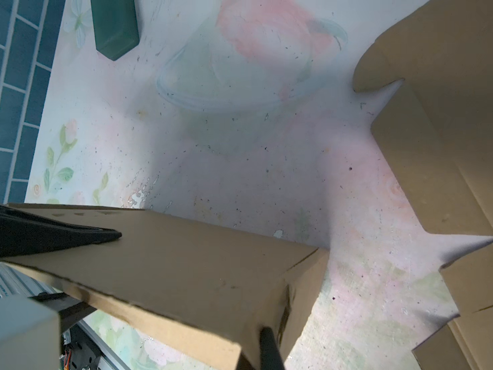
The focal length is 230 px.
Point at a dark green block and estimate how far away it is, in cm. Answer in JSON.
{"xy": [115, 27], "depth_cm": 35.2}
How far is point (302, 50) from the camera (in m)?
0.267
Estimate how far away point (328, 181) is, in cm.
25.5
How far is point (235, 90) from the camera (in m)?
0.301
